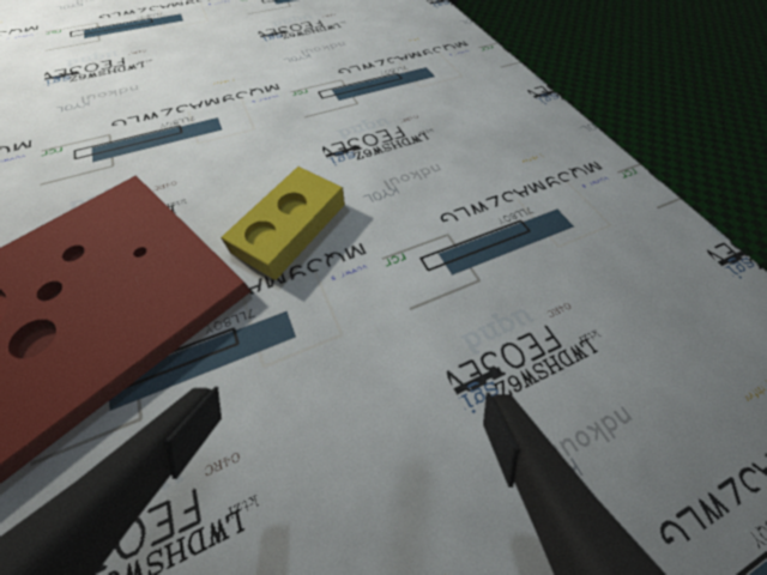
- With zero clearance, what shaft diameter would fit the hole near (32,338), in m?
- 0.020 m.
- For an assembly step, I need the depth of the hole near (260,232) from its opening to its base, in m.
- 0.004 m.
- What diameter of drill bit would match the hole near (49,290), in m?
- 0.012 m.
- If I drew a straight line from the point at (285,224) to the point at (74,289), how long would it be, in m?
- 0.110 m.
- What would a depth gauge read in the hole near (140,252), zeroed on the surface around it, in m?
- 0.005 m.
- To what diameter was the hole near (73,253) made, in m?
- 0.011 m.
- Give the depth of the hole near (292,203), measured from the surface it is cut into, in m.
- 0.006 m.
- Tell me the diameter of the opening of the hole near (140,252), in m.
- 0.007 m.
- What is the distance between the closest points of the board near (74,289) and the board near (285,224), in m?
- 0.007 m.
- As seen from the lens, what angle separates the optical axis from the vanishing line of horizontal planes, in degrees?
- 60°.
